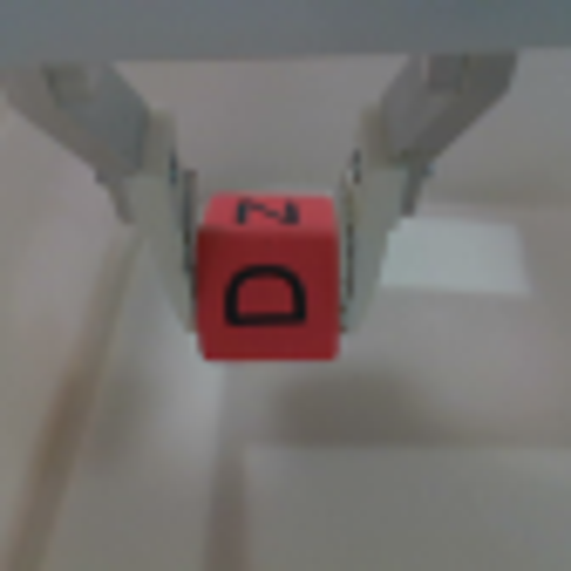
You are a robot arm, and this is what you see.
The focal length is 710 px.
> Estimate depth: the spot at [84, 506].
approximately 19.7 centimetres
> Report the depth value at the pink block at [268, 288].
approximately 17.8 centimetres
> What's the depth of the spot at [248, 554] in this frame?
approximately 19.0 centimetres
> Looking at this photo, is the spot at [193, 118] or the spot at [112, 227] farther from where the picture was taken?
the spot at [193, 118]
> distance from camera to the spot at [275, 499]?
approximately 20.3 centimetres
> What's the spatial distance between the spot at [275, 499] and the spot at [248, 554]?
approximately 1.8 centimetres
> Check which of the spot at [445, 241] and the spot at [343, 438] is farther from the camera.
the spot at [445, 241]
> What distance is there between the pink block at [268, 288] and the spot at [343, 438]?
approximately 6.6 centimetres
